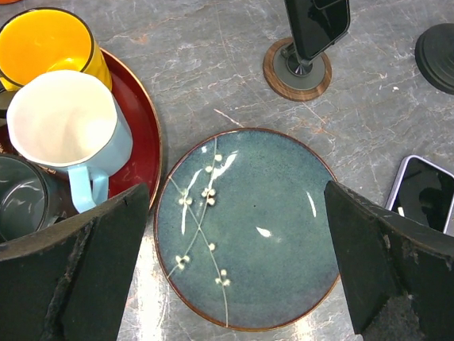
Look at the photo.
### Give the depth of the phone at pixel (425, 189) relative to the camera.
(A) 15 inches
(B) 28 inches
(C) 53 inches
A

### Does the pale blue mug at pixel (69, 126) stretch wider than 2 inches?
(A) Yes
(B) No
A

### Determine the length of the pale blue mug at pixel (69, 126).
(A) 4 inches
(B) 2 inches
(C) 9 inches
A

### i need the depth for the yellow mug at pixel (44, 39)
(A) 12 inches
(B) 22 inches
A

